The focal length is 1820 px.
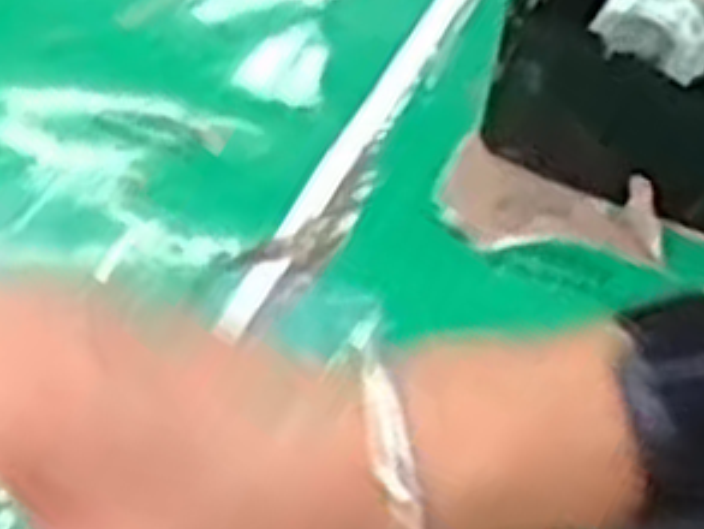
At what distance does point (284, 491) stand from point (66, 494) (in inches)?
1.72

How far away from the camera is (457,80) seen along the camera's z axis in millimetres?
642

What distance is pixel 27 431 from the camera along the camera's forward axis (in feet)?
1.216

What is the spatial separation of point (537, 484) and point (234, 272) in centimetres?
23.3

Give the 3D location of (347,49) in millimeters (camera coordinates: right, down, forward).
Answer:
(-2, -77, 652)

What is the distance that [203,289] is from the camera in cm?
59.2

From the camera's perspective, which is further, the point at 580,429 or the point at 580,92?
the point at 580,92

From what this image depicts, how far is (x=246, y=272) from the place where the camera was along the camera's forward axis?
0.592 meters

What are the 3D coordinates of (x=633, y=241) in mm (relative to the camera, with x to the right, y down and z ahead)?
(93, -7, 597)

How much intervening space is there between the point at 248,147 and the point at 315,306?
0.087m

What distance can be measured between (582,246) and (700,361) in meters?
0.221

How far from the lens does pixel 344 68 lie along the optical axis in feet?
2.120

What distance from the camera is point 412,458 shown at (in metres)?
0.379

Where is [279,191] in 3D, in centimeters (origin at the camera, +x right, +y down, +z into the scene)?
(-2.4, -2.5, 62.3)

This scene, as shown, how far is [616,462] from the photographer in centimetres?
37.7

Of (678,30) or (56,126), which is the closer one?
(678,30)

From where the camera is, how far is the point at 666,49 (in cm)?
57.0

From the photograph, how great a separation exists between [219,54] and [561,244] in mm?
147

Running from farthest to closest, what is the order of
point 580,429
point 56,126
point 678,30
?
1. point 56,126
2. point 678,30
3. point 580,429

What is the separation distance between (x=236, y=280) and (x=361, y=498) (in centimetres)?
22.1

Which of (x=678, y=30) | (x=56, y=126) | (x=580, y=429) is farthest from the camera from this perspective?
(x=56, y=126)

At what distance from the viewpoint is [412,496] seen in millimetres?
376

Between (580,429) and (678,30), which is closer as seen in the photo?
(580,429)
